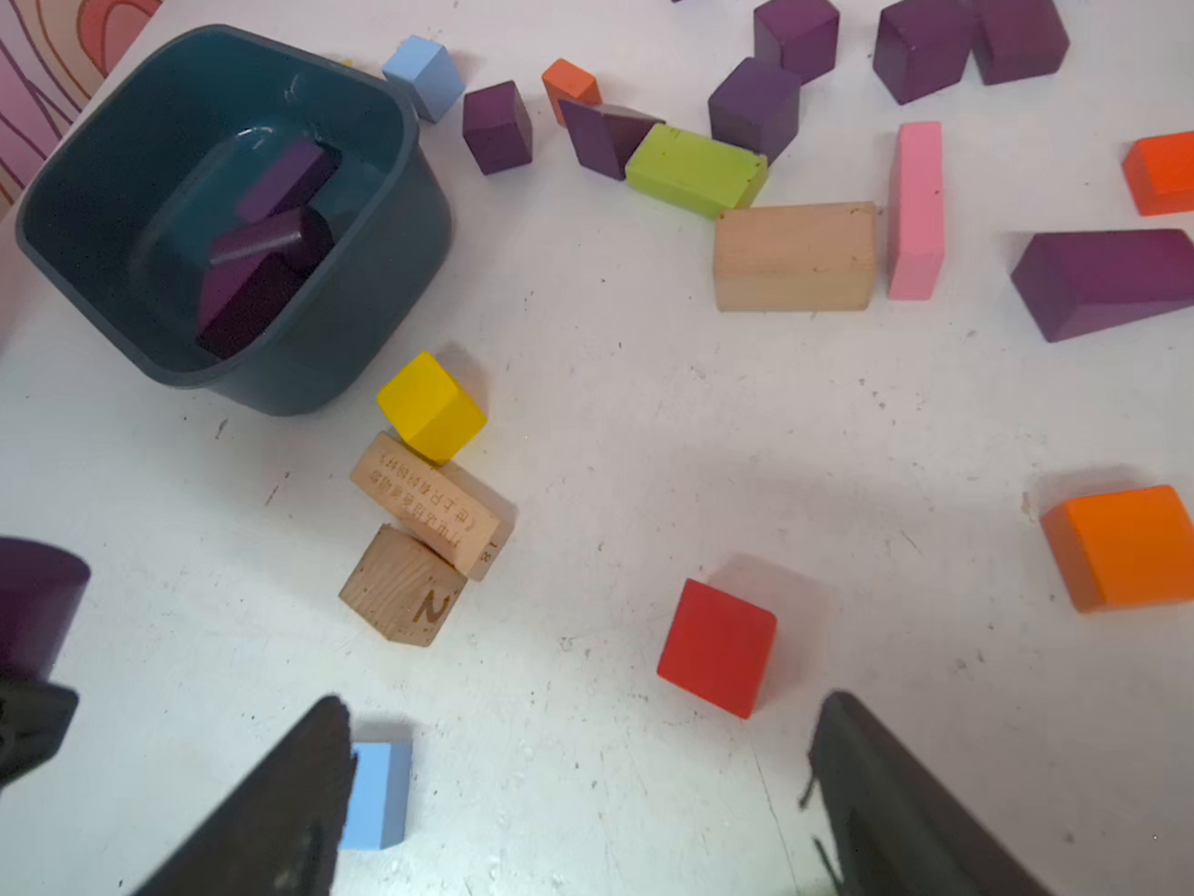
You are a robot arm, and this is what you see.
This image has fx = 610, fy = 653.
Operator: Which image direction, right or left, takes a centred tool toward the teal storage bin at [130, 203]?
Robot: left
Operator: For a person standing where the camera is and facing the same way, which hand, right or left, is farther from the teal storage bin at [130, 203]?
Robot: right
